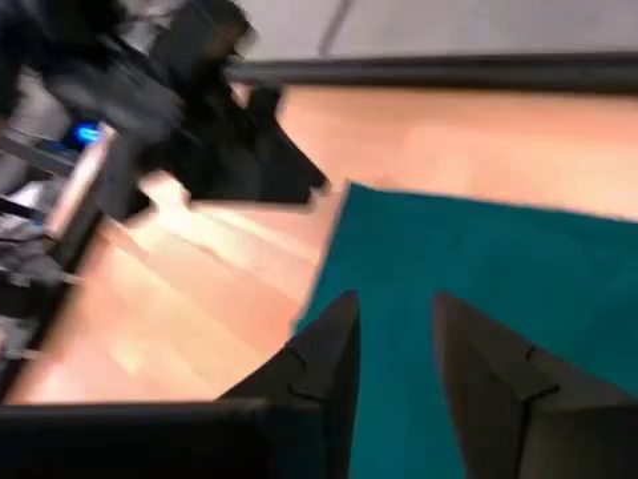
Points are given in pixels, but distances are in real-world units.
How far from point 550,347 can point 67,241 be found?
626 millimetres

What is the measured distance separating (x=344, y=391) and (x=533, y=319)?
187mm

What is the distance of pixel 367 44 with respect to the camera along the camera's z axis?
0.385 metres

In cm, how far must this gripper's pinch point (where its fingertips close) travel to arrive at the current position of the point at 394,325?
17.1

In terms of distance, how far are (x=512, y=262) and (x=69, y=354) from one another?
0.518m

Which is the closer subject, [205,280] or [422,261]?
[422,261]

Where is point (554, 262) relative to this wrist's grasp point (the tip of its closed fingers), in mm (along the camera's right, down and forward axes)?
(108, -5, 116)

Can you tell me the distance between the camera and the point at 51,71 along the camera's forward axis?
27.9 cm

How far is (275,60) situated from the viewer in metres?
0.467

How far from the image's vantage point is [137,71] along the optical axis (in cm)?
26.2

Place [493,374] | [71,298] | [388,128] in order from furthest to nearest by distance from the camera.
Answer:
[71,298], [388,128], [493,374]

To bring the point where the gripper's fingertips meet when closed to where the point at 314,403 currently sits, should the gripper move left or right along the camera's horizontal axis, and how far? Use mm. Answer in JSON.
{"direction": "left", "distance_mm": 21}

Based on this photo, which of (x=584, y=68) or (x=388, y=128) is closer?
(x=584, y=68)

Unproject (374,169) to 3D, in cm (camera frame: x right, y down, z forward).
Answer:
(4.4, -5.5, 33.6)

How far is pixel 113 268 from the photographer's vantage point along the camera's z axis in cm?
55.1

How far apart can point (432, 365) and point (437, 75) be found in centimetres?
20.6

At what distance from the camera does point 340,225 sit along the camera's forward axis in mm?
334

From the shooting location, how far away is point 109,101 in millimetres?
257

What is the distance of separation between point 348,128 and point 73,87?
199mm

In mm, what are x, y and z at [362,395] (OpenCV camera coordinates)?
(27, 96, 265)

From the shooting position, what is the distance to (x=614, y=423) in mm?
40

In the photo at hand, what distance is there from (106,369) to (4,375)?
22.0cm

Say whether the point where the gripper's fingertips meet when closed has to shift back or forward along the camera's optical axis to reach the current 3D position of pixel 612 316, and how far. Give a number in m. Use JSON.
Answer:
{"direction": "forward", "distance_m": 0.090}

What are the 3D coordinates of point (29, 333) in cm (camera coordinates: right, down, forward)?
(-36.7, 12.0, 58.4)

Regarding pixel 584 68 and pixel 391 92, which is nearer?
pixel 584 68

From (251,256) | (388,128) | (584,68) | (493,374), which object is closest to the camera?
(493,374)

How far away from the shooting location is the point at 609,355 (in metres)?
0.193
